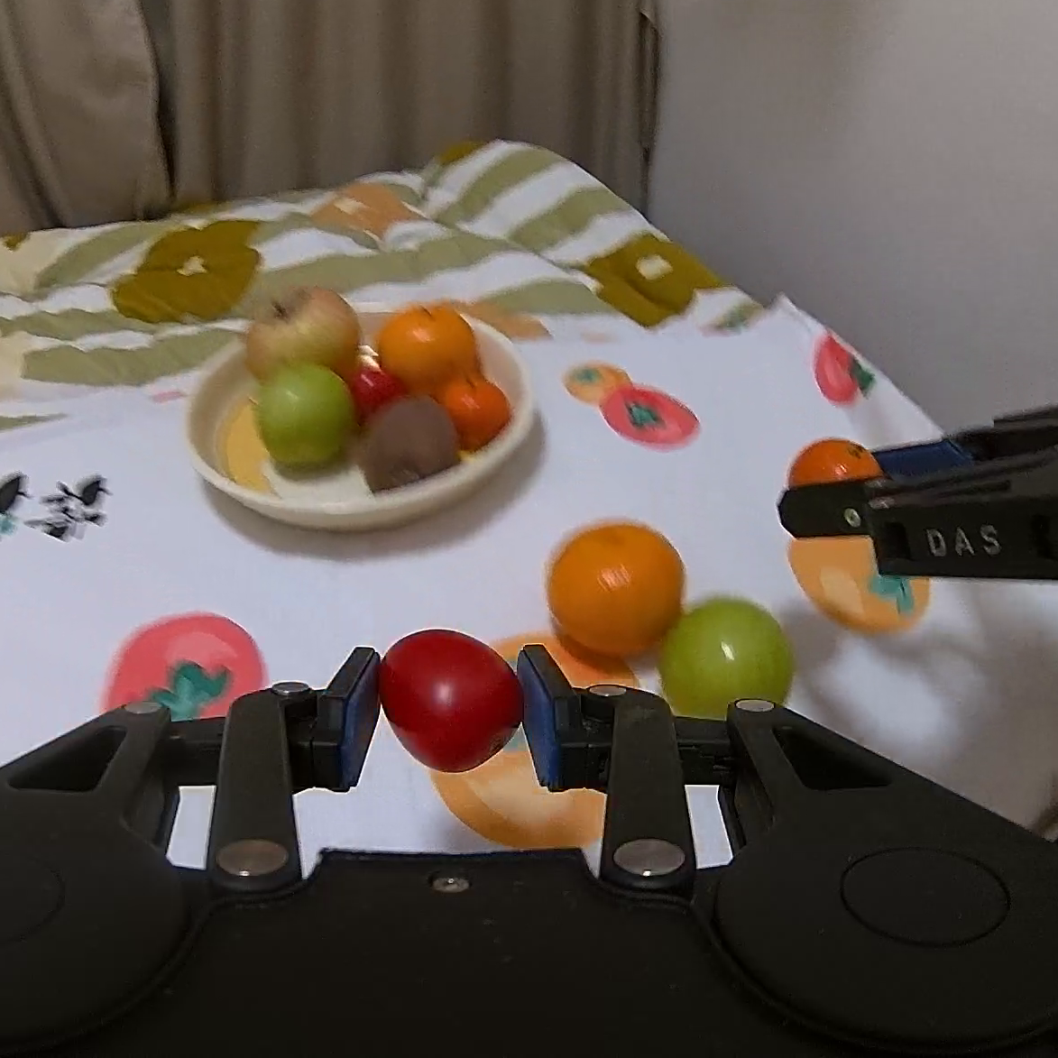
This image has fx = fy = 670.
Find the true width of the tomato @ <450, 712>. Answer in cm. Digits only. 2.8
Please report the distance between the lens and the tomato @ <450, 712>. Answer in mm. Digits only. 131
